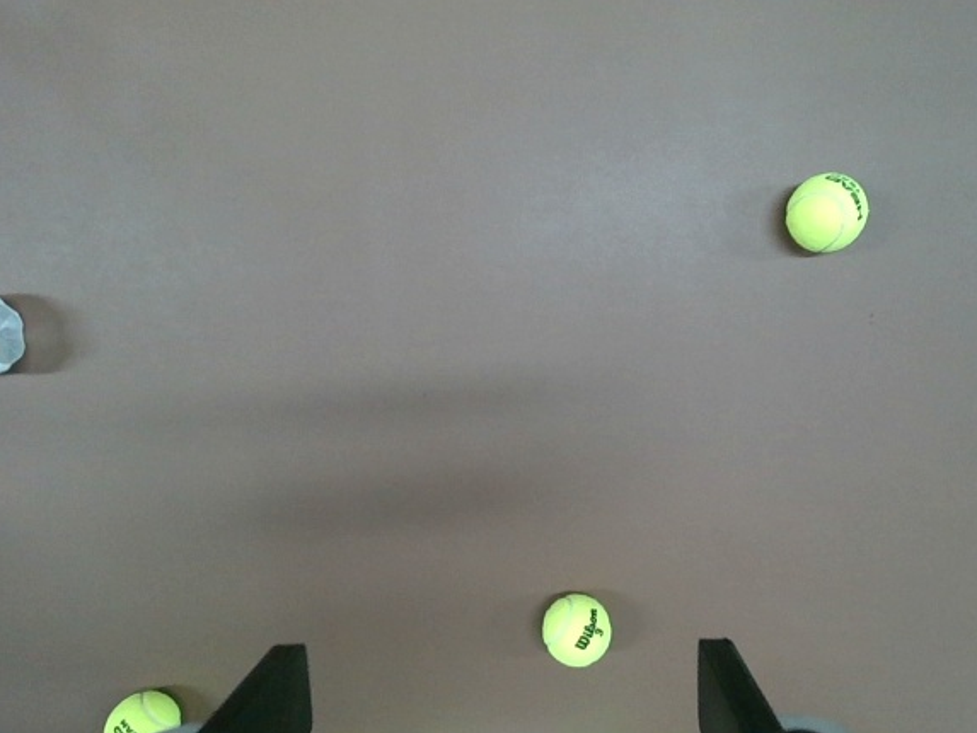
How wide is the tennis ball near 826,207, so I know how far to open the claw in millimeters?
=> 66
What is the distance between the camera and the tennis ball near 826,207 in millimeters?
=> 553
